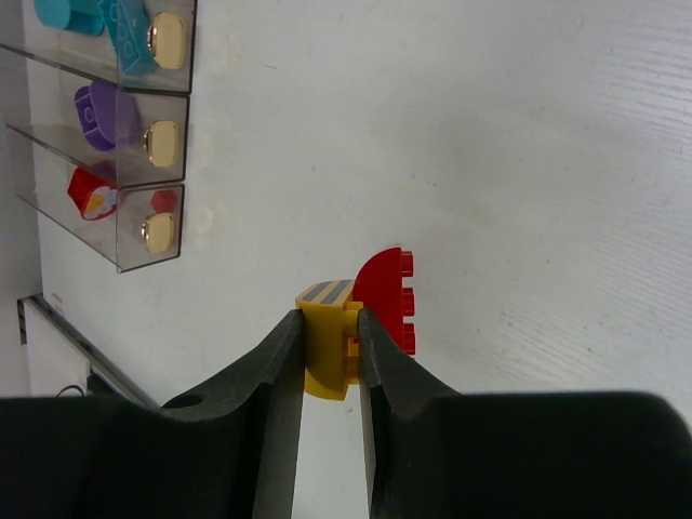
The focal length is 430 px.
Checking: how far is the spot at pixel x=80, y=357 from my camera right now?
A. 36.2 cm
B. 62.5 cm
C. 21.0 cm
B. 62.5 cm
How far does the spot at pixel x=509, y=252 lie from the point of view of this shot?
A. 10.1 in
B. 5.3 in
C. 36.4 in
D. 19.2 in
A. 10.1 in
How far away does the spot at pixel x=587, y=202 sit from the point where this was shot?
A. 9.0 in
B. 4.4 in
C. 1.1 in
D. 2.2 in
A. 9.0 in
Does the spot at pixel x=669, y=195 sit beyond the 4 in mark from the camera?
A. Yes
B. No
A. Yes
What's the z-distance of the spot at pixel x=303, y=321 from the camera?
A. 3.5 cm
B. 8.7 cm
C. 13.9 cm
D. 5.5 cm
C. 13.9 cm
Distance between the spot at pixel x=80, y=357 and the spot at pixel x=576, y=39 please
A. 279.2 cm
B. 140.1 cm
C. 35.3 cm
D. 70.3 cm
D. 70.3 cm
